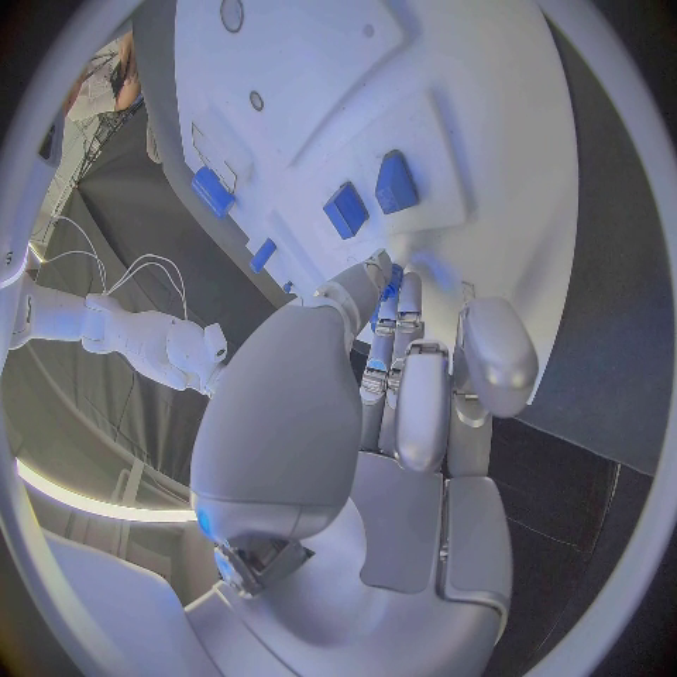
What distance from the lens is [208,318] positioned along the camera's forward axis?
3.520 feet

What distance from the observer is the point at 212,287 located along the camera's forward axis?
3.526 ft

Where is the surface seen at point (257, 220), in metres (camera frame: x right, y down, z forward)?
(-0.115, -0.131, 0.228)

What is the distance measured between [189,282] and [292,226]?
4.101 ft

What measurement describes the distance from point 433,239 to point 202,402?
1.41 m

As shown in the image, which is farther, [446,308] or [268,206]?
[268,206]

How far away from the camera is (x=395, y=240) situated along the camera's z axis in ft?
0.41

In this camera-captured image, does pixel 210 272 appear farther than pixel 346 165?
Yes

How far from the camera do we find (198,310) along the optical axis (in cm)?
103.6

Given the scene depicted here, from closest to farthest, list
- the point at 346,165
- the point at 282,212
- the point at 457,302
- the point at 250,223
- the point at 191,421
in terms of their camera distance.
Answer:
the point at 346,165
the point at 457,302
the point at 282,212
the point at 250,223
the point at 191,421

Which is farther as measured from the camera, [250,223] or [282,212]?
[250,223]

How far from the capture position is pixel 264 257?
0.724ft

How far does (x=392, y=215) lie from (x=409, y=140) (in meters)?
0.04

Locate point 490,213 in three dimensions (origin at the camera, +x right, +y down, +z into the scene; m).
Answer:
(0.070, -0.048, 0.067)

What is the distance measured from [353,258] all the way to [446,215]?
0.10 m

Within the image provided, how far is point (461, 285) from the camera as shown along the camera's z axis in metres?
0.11

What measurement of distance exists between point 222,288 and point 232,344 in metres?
0.30

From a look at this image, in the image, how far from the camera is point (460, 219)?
0.08 meters

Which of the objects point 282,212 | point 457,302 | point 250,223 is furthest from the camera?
point 250,223

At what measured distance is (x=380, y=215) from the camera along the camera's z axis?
0.346 ft

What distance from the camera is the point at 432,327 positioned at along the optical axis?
6.70 inches

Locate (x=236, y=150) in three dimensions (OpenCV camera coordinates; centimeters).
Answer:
(-9.4, -13.6, 12.4)

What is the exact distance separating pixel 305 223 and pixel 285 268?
10.9 cm
